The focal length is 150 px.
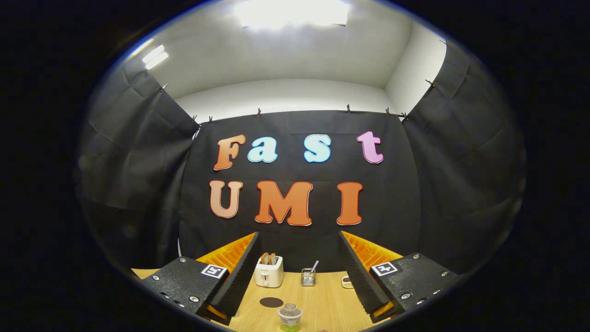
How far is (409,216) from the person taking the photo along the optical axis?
28.57 inches

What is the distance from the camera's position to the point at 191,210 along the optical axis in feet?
2.99

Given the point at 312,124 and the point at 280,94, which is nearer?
the point at 312,124

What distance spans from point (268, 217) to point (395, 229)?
76.9 cm

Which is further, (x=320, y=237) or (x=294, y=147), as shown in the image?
(x=294, y=147)

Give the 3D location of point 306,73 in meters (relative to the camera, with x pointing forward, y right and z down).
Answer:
(1.913, 0.111, -1.804)

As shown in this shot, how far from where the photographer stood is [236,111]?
1840 millimetres

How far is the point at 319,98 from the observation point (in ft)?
6.14

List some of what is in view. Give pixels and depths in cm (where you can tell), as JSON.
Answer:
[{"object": "dark round coaster", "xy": [271, 302]}, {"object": "wooden table", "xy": [322, 299]}, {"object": "white toaster", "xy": [269, 272], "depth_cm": 49.7}, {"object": "small clear bottle", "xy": [290, 317]}, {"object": "wire holder", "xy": [308, 276]}]

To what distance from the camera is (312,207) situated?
820 millimetres

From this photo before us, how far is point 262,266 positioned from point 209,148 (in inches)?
43.61

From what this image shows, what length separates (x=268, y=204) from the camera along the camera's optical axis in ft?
2.79

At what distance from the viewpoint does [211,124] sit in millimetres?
1268

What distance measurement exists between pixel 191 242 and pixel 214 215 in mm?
389

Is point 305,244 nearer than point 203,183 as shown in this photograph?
Yes

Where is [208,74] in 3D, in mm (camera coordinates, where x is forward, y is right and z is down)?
(1710, -1586, -1937)

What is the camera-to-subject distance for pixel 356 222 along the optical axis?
765 millimetres

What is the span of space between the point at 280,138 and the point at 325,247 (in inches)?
34.04
